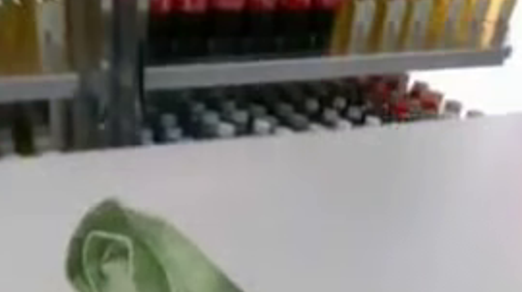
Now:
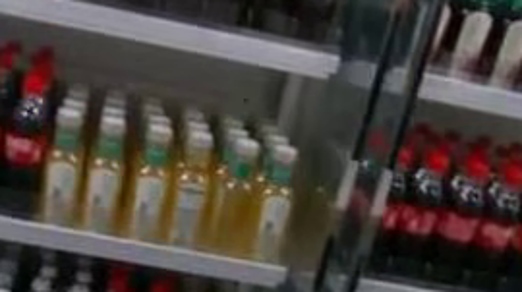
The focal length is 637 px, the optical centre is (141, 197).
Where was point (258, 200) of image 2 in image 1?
[31, 11]
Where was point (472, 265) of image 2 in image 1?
[250, 32]
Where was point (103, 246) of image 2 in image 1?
out of view
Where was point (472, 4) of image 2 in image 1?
out of view
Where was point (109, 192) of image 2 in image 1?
out of view
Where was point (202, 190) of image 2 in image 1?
out of view
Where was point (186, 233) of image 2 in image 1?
out of view
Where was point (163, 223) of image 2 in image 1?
out of view
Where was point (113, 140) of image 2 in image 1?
out of view
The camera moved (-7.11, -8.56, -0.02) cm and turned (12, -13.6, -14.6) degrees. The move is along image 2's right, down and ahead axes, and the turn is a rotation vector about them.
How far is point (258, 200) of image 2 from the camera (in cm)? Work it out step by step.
Match in image 1: (31, 11)
Lens distortion: small
Corrected for the turn = (31, 11) rotated by (-12, 13.6, 14.6) degrees = (215, 147)
Shift in y = 147 − 200 = -53 px
Pixels from centre = 147 − 197 = -50 px
Depth = (focal length × move down − pixels from centre × move ahead) / shift = (637 × (-8.56) − (-50) × (-0.02)) / (-53) = (-5452.72 − 1) / (-53) = -5453.72 / (-53) = 102.9 cm
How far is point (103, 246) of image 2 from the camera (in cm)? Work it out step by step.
Match in image 1: out of view, so can't triangulate
Depth by eye ≈ 102.2 cm
